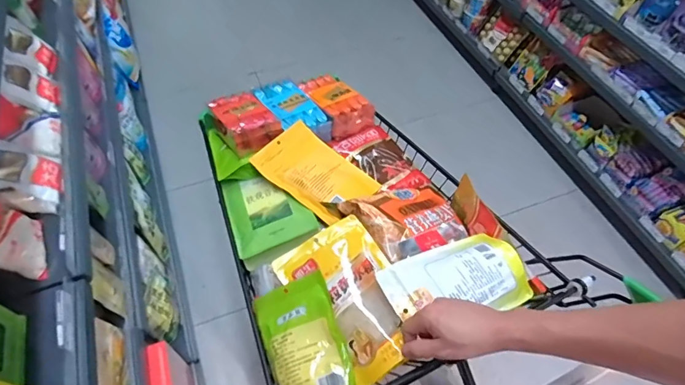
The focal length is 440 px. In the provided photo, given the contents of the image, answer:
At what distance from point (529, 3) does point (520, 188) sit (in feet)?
2.549

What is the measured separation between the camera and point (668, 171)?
1.508 m

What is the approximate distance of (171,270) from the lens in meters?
1.440

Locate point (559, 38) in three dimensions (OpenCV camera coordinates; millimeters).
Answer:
(859, -611, 1738)

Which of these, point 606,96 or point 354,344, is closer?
point 354,344

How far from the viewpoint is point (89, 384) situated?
692 millimetres

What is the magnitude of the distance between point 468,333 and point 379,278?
0.570 feet

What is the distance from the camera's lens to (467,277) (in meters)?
0.639

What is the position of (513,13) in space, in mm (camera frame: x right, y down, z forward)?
(762, -801, 1957)

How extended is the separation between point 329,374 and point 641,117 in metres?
1.427

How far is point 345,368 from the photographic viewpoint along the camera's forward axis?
59.4 cm

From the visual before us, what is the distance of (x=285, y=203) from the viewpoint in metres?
0.815

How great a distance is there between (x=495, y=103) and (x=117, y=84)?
1.638 meters

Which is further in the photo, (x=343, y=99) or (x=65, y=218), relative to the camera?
(x=343, y=99)

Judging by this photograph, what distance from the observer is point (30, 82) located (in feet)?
3.353

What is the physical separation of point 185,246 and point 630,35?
5.949 ft

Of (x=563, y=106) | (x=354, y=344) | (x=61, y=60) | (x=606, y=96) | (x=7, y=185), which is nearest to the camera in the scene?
(x=354, y=344)

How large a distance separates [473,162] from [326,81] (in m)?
1.116

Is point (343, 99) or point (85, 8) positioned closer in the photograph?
point (343, 99)

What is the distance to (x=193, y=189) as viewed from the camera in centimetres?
187.7

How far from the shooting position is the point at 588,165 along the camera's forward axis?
1.709 meters

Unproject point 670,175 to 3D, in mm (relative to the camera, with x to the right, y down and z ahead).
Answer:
(1124, -60, 1503)

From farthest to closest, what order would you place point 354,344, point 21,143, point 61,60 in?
point 61,60 > point 21,143 > point 354,344
